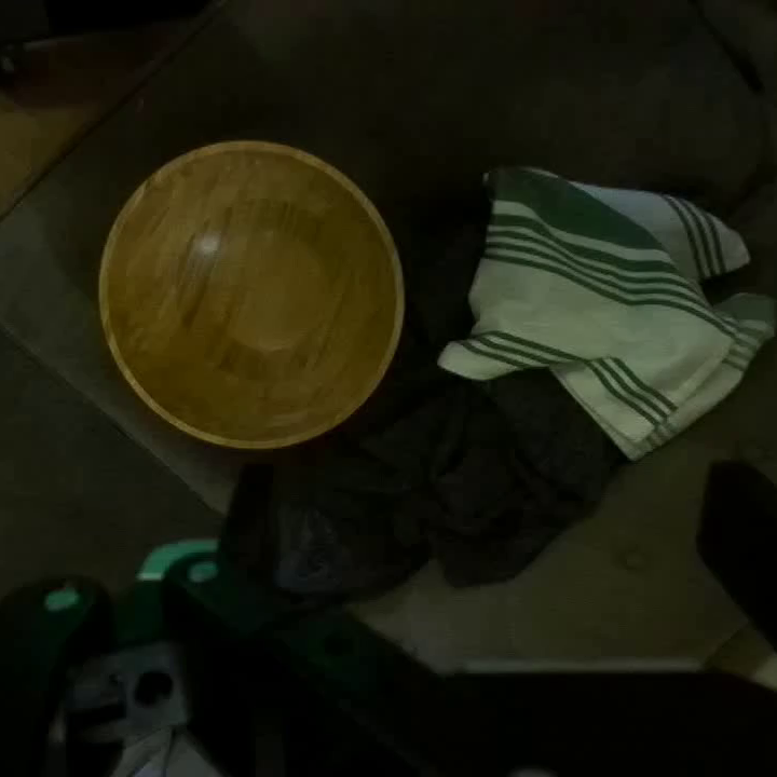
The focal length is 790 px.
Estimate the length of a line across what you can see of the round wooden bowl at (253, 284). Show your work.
True size: about 28.0 cm
Edges: (100, 301), (402, 288)
Apparent size = sqrt((402 - 100)^2 + (301 - 288)^2) = 302 px
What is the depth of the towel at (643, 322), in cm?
81.7
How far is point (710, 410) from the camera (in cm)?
84.1
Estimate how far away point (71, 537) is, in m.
0.876
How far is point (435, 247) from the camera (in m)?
0.791
